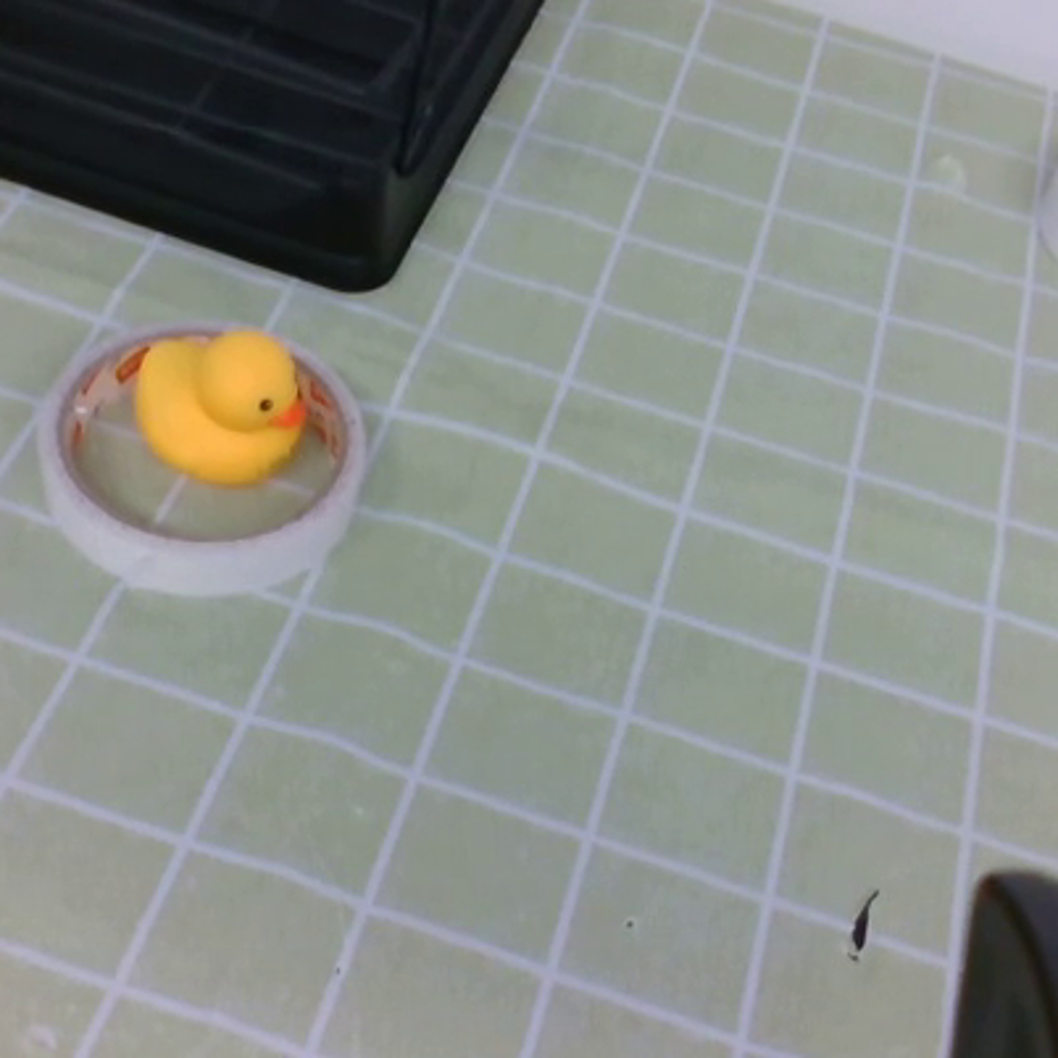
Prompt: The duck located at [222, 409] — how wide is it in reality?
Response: ~0.050 m

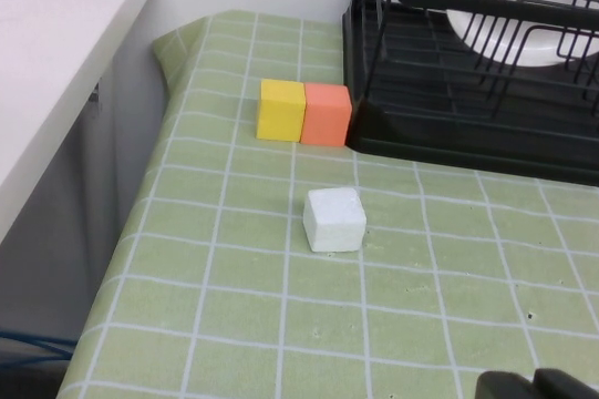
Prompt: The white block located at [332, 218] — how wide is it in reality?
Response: ~0.041 m

